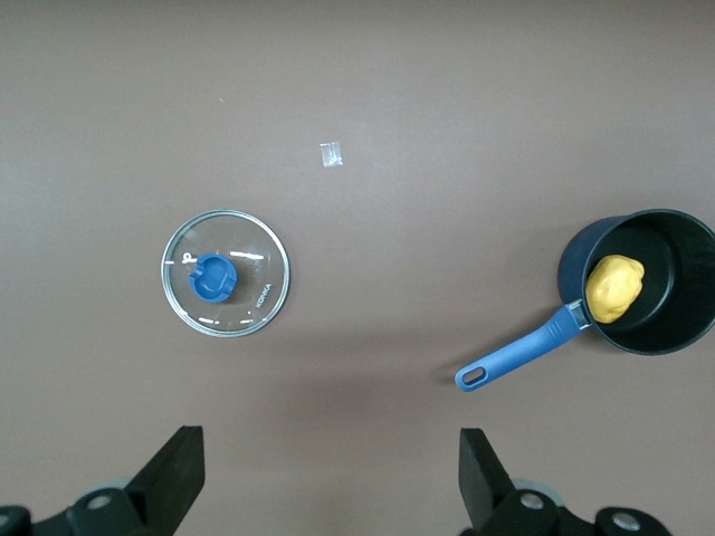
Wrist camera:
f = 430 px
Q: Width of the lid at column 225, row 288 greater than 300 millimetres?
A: No.
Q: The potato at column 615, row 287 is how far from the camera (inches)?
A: 21.1 inches or so.
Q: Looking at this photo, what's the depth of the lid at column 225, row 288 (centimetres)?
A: I'd estimate 52.6 centimetres.
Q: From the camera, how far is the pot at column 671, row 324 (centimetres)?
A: It's roughly 55.1 centimetres from the lens.
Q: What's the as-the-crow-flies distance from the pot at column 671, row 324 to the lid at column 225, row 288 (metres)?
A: The distance is about 0.567 metres.
